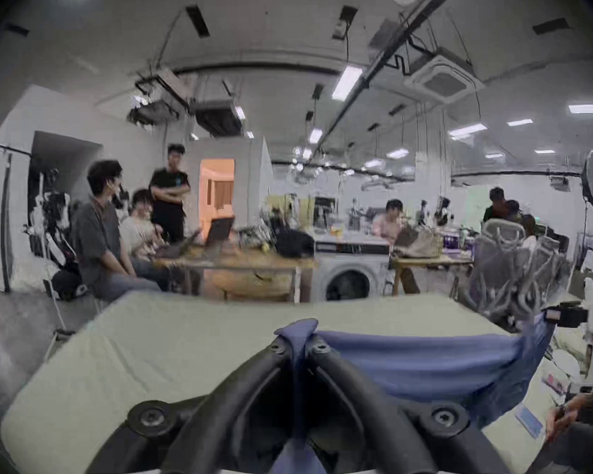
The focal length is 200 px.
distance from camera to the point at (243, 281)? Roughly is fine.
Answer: Looks like 1.6 m.
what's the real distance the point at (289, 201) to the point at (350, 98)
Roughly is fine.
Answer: About 4.1 m, straight-line.
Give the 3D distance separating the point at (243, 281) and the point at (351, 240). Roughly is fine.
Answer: I get 0.9 m.
